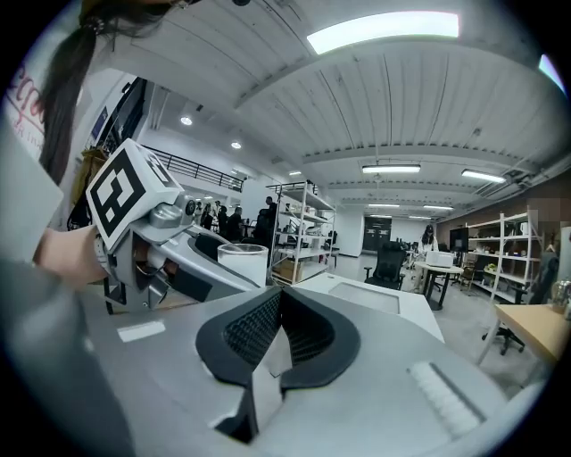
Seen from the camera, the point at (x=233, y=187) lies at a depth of 7.02 metres.
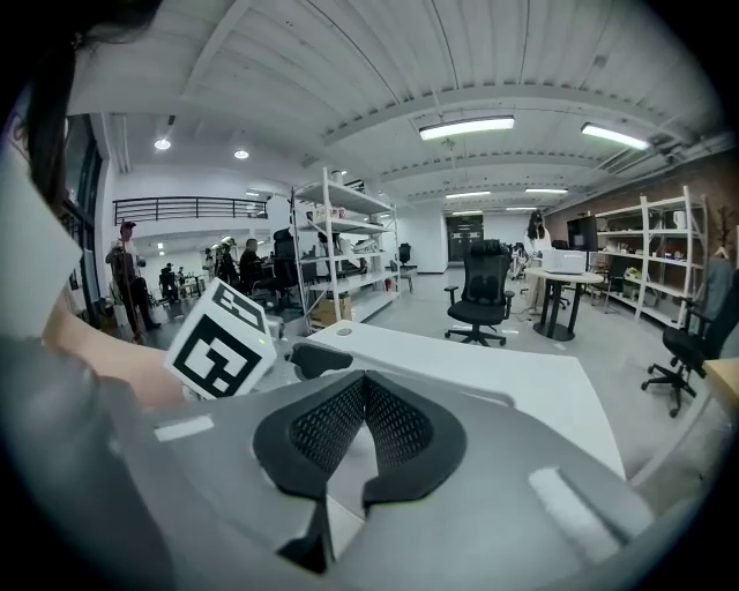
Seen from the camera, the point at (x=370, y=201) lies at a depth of 2.15 metres.
